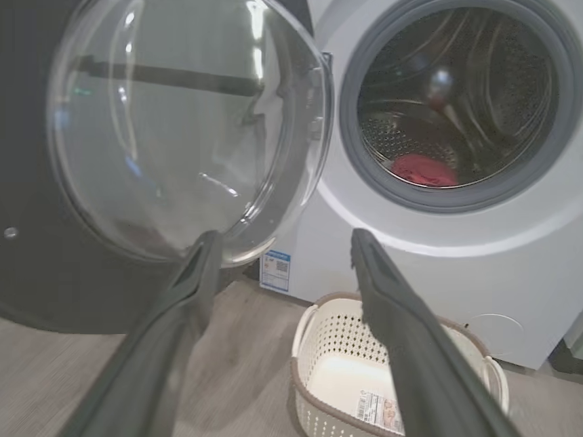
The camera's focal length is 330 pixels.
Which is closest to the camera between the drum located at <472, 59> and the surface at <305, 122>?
The surface at <305, 122>.

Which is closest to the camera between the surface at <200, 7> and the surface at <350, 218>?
The surface at <200, 7>.

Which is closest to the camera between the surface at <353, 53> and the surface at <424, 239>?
The surface at <353, 53>.

